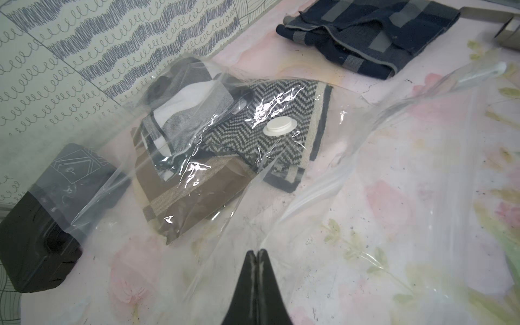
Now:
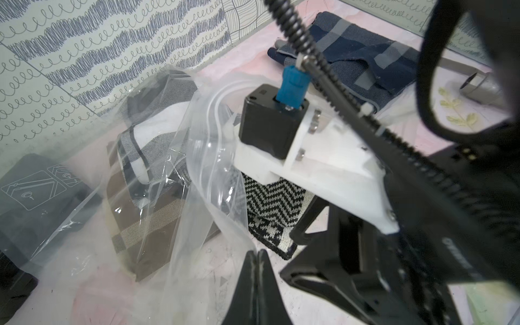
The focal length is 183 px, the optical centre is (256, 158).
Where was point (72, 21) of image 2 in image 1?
[97, 19]
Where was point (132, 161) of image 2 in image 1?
[155, 139]
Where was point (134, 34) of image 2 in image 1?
[150, 27]
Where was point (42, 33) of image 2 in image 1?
[73, 33]
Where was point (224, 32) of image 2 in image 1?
[233, 18]
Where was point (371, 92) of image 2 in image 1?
[387, 54]
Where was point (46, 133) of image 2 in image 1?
[82, 125]
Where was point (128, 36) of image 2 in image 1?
[145, 30]
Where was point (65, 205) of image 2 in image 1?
[100, 184]
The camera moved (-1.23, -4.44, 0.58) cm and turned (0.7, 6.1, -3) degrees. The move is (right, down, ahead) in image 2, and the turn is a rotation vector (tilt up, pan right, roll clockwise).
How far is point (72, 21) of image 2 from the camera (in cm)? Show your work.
Same point in image 1: (97, 19)
Lens distortion: small, but non-square pixels can throw off triangulation
Depth ≈ 33.7 cm
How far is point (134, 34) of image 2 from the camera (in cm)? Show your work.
Same point in image 1: (150, 27)
Lens distortion: small, but non-square pixels can throw off triangulation
Depth ≈ 40.5 cm
